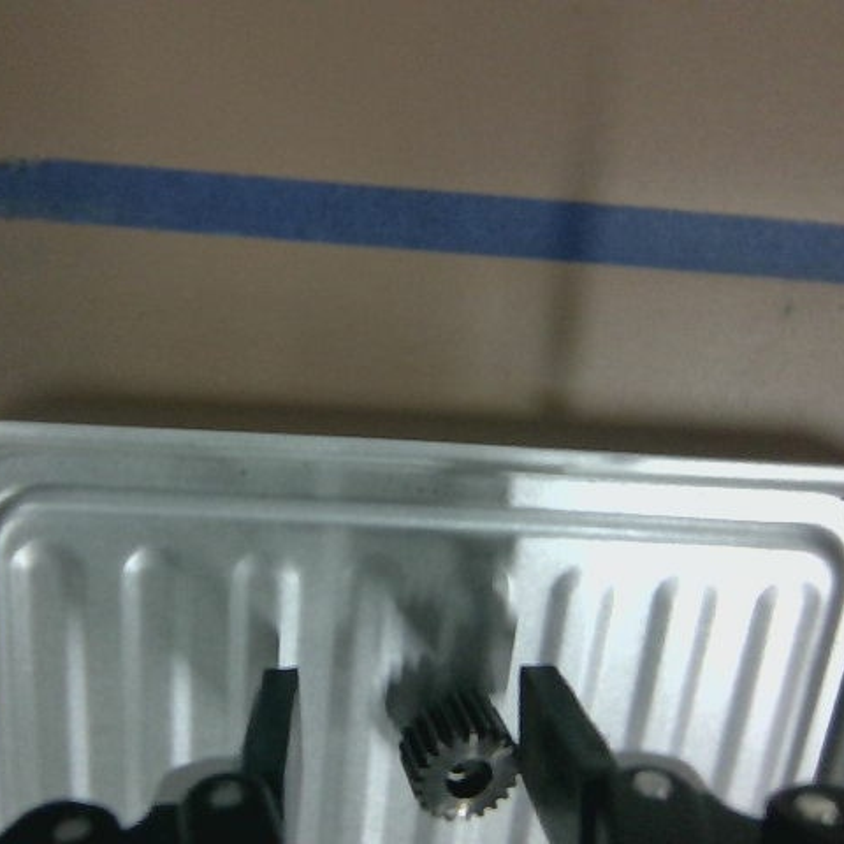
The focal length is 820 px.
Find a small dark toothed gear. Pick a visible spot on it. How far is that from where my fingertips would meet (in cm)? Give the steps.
Where the fingertips would meet: at (406, 716), depth ≈ 16.0 cm
Small dark toothed gear: at (458, 748), depth ≈ 14.7 cm
Forward = object depth − fingertip depth = 14.7 − 16.0 = -1.3 cm
Right of the fingertips ≈ 0.8 cm
Down from the fingertips ≈ 0.1 cm
Distance = √(forward² + right² + down²) = √((-1.3)² + 0.8² + 0.1²) = 1.5 cm
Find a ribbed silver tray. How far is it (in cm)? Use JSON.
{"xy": [80, 596], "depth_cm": 15.2}
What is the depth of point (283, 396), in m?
0.144
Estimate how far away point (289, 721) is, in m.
0.137
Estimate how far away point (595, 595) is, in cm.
15.4
